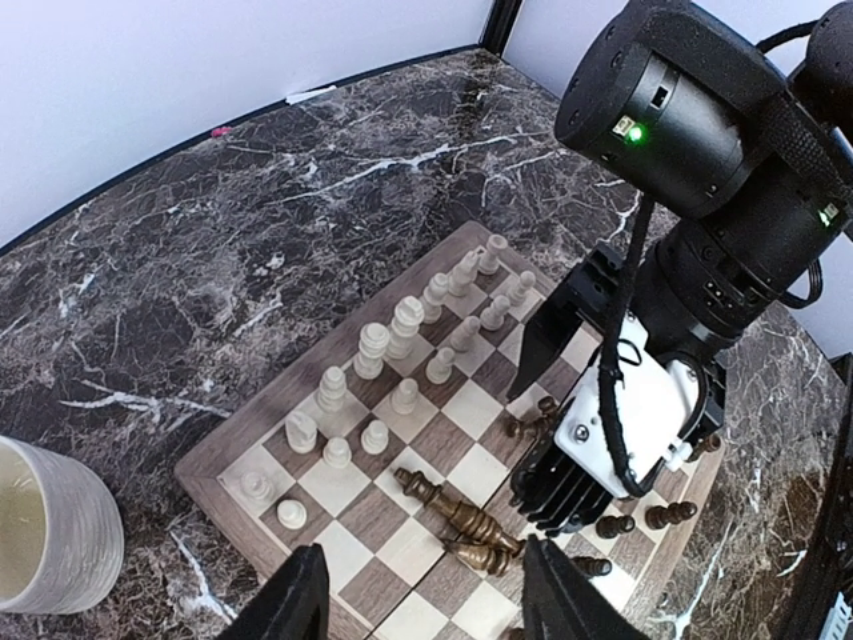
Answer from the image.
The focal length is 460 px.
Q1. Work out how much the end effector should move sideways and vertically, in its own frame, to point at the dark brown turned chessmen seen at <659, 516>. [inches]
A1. 6.3 inches to the right, 5.3 inches down.

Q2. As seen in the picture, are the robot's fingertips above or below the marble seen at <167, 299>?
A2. Below.

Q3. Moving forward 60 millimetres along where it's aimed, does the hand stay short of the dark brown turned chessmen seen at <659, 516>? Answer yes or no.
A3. Yes.

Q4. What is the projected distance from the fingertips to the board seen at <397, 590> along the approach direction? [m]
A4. 0.080 metres.

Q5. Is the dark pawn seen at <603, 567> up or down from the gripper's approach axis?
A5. Down.

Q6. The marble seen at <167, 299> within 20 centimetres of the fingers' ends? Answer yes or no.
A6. No.

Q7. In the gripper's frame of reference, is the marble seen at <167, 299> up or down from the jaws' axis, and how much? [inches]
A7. 0.8 inches down.

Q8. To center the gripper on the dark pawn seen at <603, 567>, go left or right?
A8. Right.

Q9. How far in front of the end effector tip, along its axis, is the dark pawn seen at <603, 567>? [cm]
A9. 8.3 centimetres.

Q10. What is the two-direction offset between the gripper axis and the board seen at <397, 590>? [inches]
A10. 0.5 inches to the left, 5.4 inches down.

